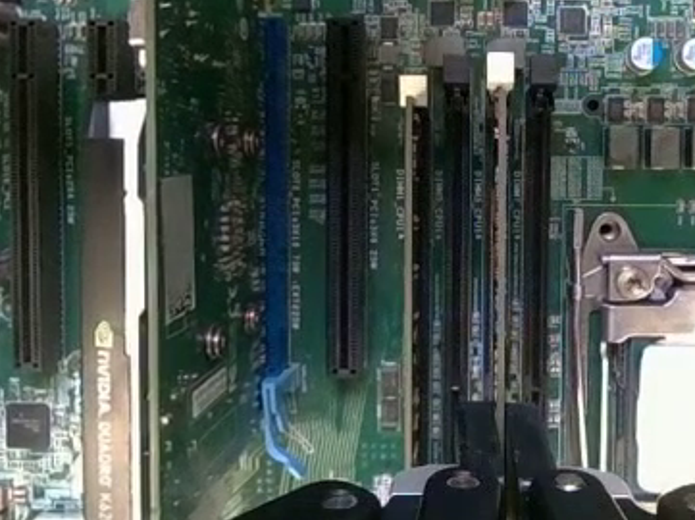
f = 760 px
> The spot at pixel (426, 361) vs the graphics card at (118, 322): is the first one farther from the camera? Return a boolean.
True
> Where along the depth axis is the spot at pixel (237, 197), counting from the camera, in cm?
Approximately 17.2 cm.
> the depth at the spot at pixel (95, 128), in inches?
It's 5.4 in away.
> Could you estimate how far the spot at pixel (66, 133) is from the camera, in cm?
Around 20.8 cm.
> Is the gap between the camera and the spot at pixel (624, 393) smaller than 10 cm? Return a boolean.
False
